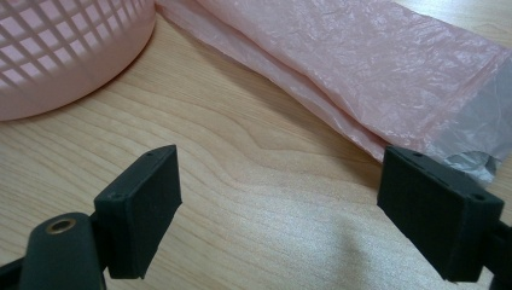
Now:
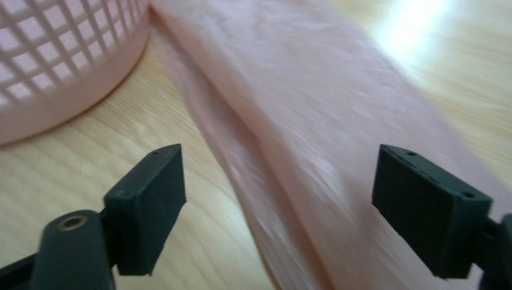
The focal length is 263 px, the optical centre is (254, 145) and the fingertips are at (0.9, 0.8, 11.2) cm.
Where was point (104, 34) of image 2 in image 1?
[97, 26]
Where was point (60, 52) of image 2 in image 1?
[59, 40]
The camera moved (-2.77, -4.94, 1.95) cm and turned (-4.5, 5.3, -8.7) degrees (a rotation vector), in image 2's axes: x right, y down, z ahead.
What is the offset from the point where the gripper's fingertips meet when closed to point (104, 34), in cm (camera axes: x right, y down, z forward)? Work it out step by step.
In image 1: (97, 26)
Lens distortion: small
With the camera's turn undone = (97, 26) rotated by (4.5, -5.3, 8.7) degrees = (78, -35)
Parallax in y = -35 − 34 = -69 px
Pixels from centre = -35 − 145 = -180 px
Depth = (focal length × move down − pixels from centre × move ahead) ÷ parallax = (263 × (-4.94) − (-180) × 1.95) ÷ (-69) = (-1299.22 − (-351)) ÷ (-69) = -948.22 ÷ (-69) = 13.7 cm
Right of the camera = (x − centre x) × depth ÷ focal length = (104 − 254) × 13.7 ÷ 263 = -7.8 cm
Down from the camera = (y − centre y) × depth ÷ focal length = (34 − 145) × 13.7 ÷ 263 = -5.8 cm
From the fingertips = (right, down, depth) − fingertips = (-7.8, -5.8, 13.7) − (0.9, 0.8, 11.2) = (-8.7, -6.6, 2.5) cm
Between the fingers? no
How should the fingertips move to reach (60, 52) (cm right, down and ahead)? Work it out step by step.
In image 1: (59, 40)
Lens distortion: small
With the camera's turn undone = (59, 40) rotated by (4.5, -5.3, 8.7) degrees = (32, -28)
Parallax in y = -28 − 52 = -80 px
Pixels from centre = -28 − 145 = -173 px
Depth = (focal length × move down − pixels from centre × move ahead) ÷ parallax = (263 × (-4.94) − (-173) × 1.95) ÷ (-80) = (-1299.22 − (-337.35)) ÷ (-80) = -961.87 ÷ (-80) = 12.0 cm
Right of the camera = (x − centre x) × depth ÷ focal length = (60 − 254) × 12.0 ÷ 263 = -8.9 cm
Down from the camera = (y − centre y) × depth ÷ focal length = (52 − 145) × 12.0 ÷ 263 = -4.2 cm
From the fingertips = (right, down, depth) − fingertips = (-8.9, -4.2, 12.0) − (0.9, 0.8, 11.2) = (-9.8, -5.0, 0.8) cm
Between the fingers? no
